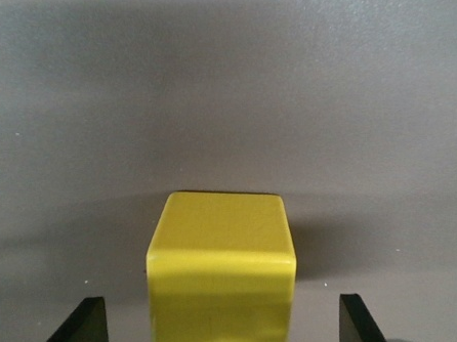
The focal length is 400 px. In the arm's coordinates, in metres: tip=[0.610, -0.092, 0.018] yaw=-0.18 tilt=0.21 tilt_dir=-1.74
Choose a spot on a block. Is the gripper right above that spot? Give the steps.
Block: at (220, 255)
Spot straight below the gripper: (223, 303)
Error right in the picture ≈ 0.001 m
Error up in the picture ≈ 0.038 m
Picture right, in the arm's axes = (cos(yaw), sin(yaw)) = (cos(-0.18), sin(-0.18)) = (0.984, -0.179)
Picture up, in the arm's axes = (-sin(yaw), cos(yaw)) = (0.179, 0.984)
Move = error right × picture right + error up × picture up = 0.001 × (0.984, -0.179) + 0.038 × (0.179, 0.984) = (0.008, 0.037) m
New position = tip + move = (0.610, -0.092) + (0.008, 0.037) = (0.618, -0.055) m
Length of the move = √(0.008² + 0.037²) = 0.038 m
Lined up (within 0.02 m)? 0.038 ≥ 0.02, so no
